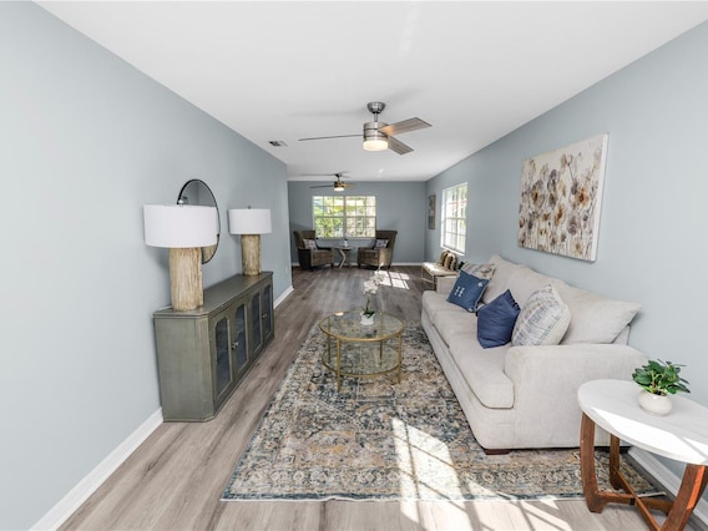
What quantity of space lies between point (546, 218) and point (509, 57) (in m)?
1.49

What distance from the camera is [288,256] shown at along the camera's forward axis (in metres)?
6.27

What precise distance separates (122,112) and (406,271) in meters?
7.14

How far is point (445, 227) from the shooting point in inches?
278

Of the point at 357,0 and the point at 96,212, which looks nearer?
the point at 357,0

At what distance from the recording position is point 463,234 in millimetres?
5792

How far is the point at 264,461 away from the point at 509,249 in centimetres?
321

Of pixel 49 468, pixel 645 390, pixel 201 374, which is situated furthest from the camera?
pixel 201 374

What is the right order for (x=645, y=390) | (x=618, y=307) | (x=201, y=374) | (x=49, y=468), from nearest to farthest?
(x=645, y=390)
(x=49, y=468)
(x=618, y=307)
(x=201, y=374)

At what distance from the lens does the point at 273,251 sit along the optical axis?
5348 millimetres

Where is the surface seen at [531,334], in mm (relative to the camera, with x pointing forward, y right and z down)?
(2132, 1151, 447)

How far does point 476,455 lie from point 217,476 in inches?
58.7

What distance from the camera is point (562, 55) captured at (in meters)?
1.90

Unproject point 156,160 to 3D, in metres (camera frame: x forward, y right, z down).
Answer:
(2.42, -1.35, -0.73)

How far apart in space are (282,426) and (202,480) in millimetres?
559

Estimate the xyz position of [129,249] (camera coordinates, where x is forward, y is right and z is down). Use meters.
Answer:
(2.17, -1.38, -0.10)

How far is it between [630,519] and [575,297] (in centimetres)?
125

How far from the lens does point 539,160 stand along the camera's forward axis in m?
3.03

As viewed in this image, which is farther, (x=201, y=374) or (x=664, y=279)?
(x=201, y=374)

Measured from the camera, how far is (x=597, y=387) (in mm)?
1580

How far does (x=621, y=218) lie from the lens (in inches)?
82.5

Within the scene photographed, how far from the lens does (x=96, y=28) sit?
1.76 meters
